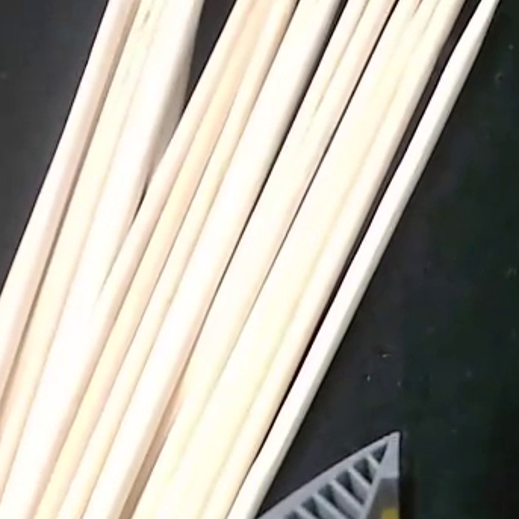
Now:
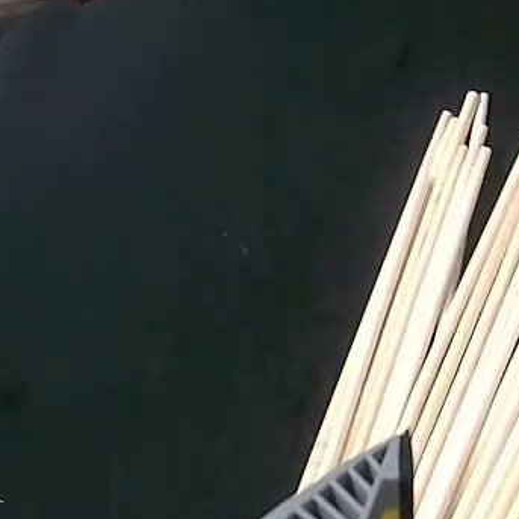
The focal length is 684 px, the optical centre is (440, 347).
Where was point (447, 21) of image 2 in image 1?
out of view
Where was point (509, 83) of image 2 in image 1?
out of view
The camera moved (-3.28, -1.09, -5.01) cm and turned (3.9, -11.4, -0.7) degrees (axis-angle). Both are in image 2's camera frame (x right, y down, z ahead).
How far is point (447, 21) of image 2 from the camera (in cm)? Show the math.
Same point in image 1: out of view, so can't triangulate
Estimated depth ≈ 29.0 cm
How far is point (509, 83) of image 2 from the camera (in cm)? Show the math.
Same point in image 1: out of view, so can't triangulate
Estimated depth ≈ 26.7 cm
